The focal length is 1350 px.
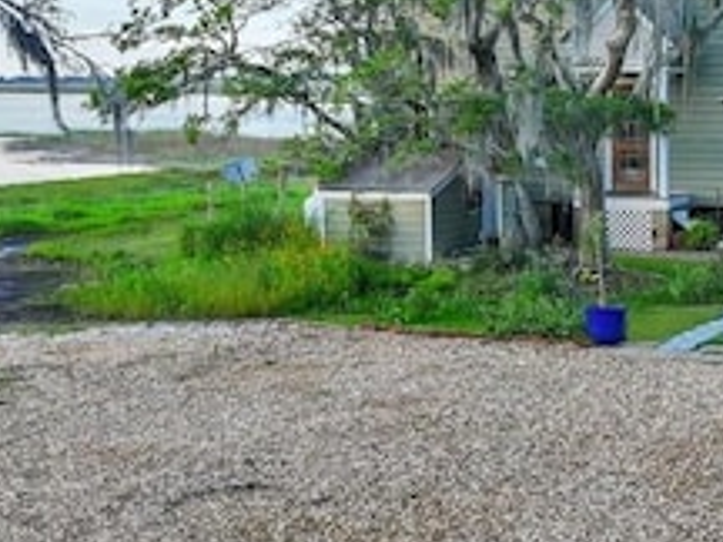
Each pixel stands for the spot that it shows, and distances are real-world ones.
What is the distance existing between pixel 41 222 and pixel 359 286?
13580 mm

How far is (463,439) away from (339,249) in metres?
8.14

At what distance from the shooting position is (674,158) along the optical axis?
19.7m

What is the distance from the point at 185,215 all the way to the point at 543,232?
11905 millimetres

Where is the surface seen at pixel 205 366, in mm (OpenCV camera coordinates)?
(-1374, 861, 12931)

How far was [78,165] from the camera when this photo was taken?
52.5 metres

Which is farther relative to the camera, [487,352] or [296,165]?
[296,165]

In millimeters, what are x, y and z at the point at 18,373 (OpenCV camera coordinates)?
(-3007, 898, 13021)

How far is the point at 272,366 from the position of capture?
504 inches

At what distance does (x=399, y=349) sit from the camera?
13.3 meters

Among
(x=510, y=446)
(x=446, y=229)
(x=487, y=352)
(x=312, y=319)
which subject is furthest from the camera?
(x=446, y=229)

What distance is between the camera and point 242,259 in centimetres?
1703

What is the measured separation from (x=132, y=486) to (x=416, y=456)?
181 cm

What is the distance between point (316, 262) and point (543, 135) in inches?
121

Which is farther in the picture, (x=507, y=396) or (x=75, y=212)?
(x=75, y=212)

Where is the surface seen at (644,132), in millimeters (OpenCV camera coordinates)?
(4068, -2004, 19154)

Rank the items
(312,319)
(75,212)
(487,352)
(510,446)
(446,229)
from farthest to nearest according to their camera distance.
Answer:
1. (75,212)
2. (446,229)
3. (312,319)
4. (487,352)
5. (510,446)

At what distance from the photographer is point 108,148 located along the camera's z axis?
65.3m

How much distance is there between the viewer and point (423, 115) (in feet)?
52.4

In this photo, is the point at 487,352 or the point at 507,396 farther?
the point at 487,352

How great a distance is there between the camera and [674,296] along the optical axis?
14.8 metres

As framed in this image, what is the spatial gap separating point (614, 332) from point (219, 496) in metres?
5.28

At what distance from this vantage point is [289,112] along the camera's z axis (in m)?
17.8
